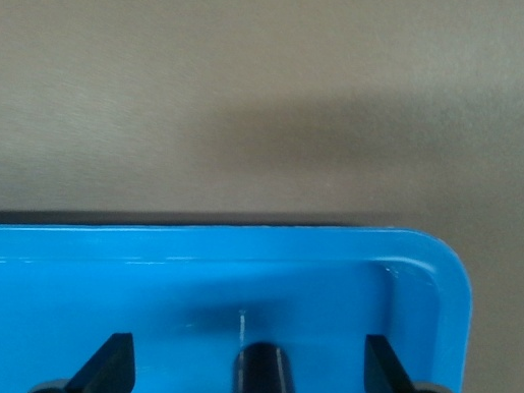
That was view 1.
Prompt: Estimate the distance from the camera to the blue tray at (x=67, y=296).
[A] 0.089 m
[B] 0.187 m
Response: B

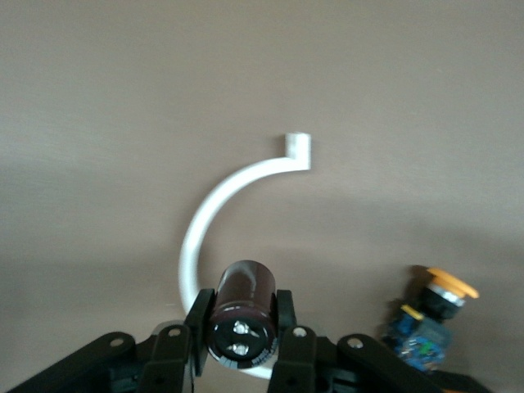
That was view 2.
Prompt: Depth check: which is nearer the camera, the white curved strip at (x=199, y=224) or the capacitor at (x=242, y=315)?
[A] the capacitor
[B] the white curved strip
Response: A

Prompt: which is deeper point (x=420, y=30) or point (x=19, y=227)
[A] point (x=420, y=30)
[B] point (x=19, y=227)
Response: A

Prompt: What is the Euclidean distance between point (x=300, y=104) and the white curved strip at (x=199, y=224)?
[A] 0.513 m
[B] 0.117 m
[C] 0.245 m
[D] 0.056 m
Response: B

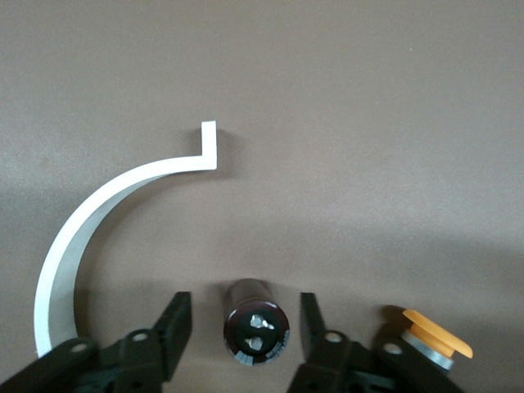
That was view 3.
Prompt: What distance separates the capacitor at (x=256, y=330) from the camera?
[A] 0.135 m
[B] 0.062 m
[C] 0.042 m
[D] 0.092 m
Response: A

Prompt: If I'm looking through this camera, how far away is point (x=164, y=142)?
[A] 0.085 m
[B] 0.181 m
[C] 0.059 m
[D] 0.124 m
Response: B

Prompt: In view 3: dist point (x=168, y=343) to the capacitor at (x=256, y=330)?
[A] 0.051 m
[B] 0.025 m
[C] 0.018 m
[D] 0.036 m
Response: D

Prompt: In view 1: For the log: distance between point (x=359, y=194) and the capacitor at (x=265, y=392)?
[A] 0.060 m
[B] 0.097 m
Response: B

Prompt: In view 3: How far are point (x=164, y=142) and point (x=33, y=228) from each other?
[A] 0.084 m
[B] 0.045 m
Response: A

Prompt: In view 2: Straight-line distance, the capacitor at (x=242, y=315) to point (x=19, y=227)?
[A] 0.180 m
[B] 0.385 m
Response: A

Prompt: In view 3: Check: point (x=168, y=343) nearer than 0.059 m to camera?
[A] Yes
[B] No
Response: B

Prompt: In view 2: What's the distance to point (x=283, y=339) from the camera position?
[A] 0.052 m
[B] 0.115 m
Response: B

